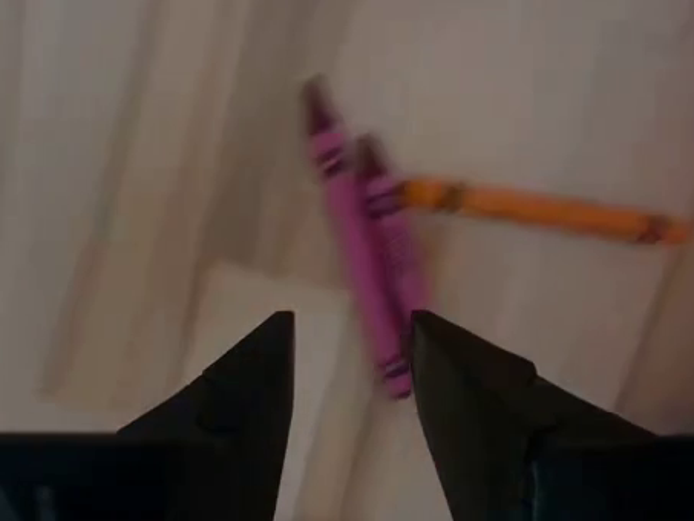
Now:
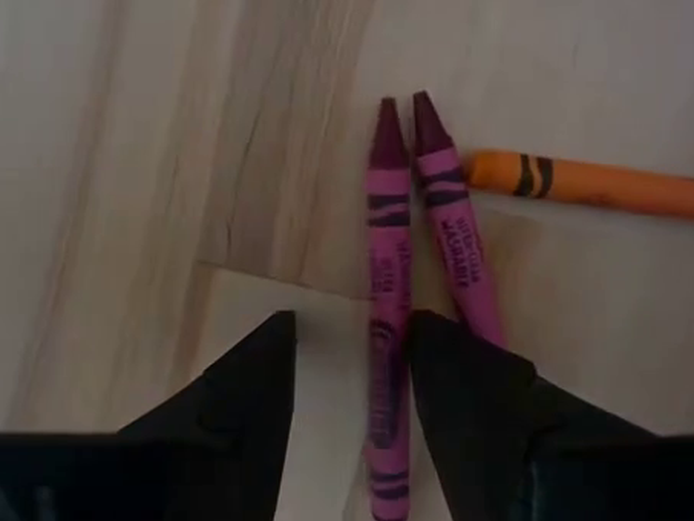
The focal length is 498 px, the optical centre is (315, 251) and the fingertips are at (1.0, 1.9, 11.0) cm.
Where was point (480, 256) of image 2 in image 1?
[413, 256]
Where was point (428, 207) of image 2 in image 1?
[372, 218]
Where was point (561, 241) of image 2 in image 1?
[469, 243]
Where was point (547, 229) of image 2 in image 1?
[459, 233]
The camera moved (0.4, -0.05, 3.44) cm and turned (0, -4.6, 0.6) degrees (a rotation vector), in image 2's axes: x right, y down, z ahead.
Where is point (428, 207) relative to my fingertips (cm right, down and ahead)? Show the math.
Match in image 1: (372, 218)
Lens distortion: small
With the camera's turn undone = (372, 218) rotated by (0, 4.6, -0.6) degrees = (413, 217)
Shift in x = 413 - 428 = -15 px
Pixels from centre = 413 - 315 = 98 px
Depth = (focal length · move right - pixels from centre · move ahead) / shift = (498 · 0.4 - 98 · 3.44) / (-15) = (199.2 - 337.12) / (-15) = -137.92 / (-15) = 9.2 cm
Right of the camera = (x - centre x) · depth / focal length = (428 - 315) · 9.2 / 498 = 2.1 cm
Down from the camera = (y - centre y) · depth / focal length = (207 - 251) · 9.2 / 498 = -0.8 cm
Offset = (right, down, depth) - fingertips = (2.1, -0.8, 9.2) - (1.0, 1.9, 11.0) = (1.1, -2.7, -1.8) cm
If I closed now, would that point be between the fingertips? no
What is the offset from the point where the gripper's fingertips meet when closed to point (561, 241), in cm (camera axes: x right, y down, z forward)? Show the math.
Match in image 1: (469, 243)
Lens distortion: small
With the camera's turn undone = (469, 243) rotated by (0, 4.6, -0.6) degrees = (514, 241)
Shift in x = 514 - 561 = -47 px
Pixels from centre = 514 - 315 = 199 px
Depth = (focal length · move right - pixels from centre · move ahead) / shift = (498 · 0.4 - 199 · 3.44) / (-47) = (199.2 - 684.56) / (-47) = -485.36 / (-47) = 10.3 cm
Right of the camera = (x - centre x) · depth / focal length = (561 - 315) · 10.3 / 498 = 5.1 cm
Down from the camera = (y - centre y) · depth / focal length = (241 - 251) · 10.3 / 498 = -0.2 cm
Offset = (right, down, depth) - fingertips = (5.1, -0.2, 10.3) - (1.0, 1.9, 11.0) = (4.1, -2.1, -0.7) cm
If I closed now, would that point be between the fingertips? no
